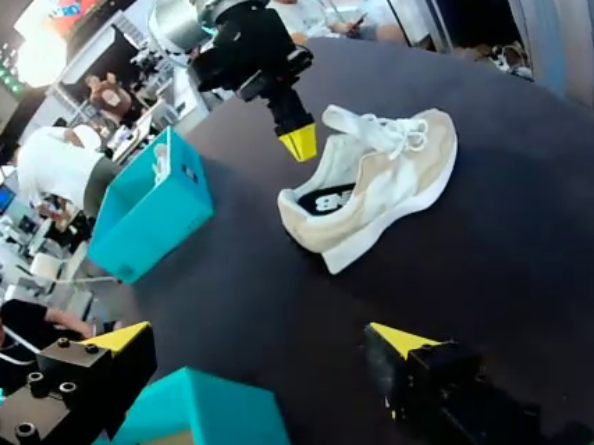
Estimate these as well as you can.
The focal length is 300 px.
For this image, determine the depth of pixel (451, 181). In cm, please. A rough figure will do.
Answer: 37cm
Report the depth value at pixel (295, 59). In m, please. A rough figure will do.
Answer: 0.27m
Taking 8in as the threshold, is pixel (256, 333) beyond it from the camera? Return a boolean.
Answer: true
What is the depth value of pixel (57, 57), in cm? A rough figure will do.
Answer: 316cm
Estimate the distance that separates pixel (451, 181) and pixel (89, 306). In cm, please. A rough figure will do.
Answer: 202cm
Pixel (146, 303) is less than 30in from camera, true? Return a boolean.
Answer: true
